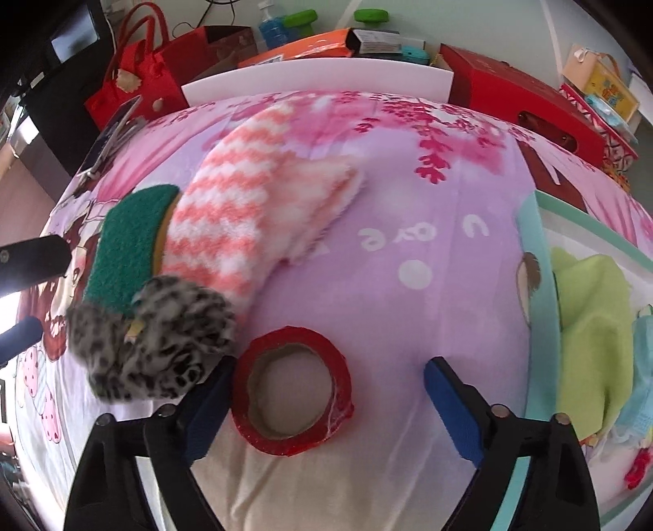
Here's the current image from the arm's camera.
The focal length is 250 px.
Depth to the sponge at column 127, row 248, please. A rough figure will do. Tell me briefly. Roughly 11 cm from the viewpoint.
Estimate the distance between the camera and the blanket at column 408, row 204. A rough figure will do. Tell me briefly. 15 cm from the camera.
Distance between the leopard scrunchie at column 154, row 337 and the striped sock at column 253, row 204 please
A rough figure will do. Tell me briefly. About 8 cm.
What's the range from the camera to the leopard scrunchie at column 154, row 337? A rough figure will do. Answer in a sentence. It's roughly 7 cm from the lens.
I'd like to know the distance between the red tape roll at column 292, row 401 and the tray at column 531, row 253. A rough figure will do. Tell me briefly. Roughly 16 cm.
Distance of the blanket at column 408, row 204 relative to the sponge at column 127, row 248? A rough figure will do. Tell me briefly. Looks like 18 cm.
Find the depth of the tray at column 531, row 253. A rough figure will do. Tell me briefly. Close to 12 cm.
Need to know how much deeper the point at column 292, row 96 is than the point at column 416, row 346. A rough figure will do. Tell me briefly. 12 cm behind.
